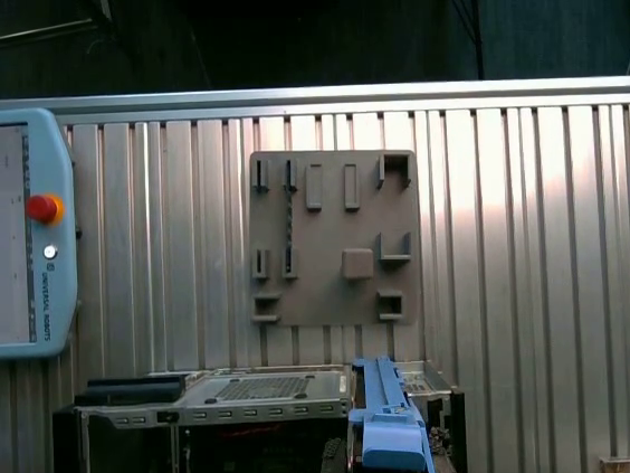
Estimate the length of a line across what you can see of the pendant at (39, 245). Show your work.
Real span: about 29.0 cm
Edges: (39, 109), (39, 357)
Span in pixels = 357 - 109 = 248 px
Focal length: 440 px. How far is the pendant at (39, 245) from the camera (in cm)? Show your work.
Distance = focal length * real span / span in pixels = 440 * 29.0 / 248 = 51.5 cm
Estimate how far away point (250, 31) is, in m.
1.378
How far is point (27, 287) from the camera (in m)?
0.513
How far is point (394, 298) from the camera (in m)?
0.527
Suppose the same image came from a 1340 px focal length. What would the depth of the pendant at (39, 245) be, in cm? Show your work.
Distance = focal length * real span / span in pixels = 1340 * 29.0 / 248 = 156.7 cm
